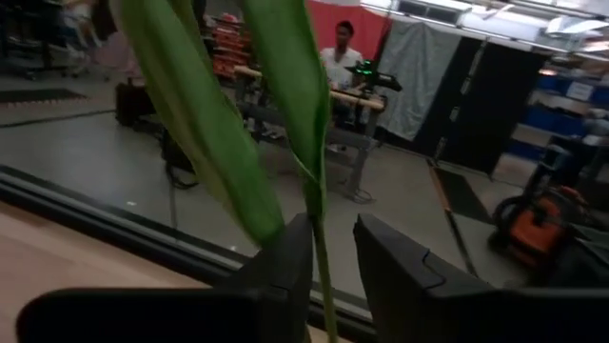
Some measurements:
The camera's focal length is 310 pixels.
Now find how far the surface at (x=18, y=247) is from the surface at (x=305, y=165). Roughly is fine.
0.4 m
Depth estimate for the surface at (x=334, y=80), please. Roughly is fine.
2.7 m
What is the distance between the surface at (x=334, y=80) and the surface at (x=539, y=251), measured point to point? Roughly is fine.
2.0 m
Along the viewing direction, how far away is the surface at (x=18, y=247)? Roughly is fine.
0.3 m
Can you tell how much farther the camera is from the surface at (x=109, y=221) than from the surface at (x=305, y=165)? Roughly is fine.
0.3 m
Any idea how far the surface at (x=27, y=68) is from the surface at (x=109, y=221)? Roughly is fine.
4.6 m
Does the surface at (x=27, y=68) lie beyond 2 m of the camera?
yep
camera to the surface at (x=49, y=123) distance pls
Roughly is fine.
2.6 m
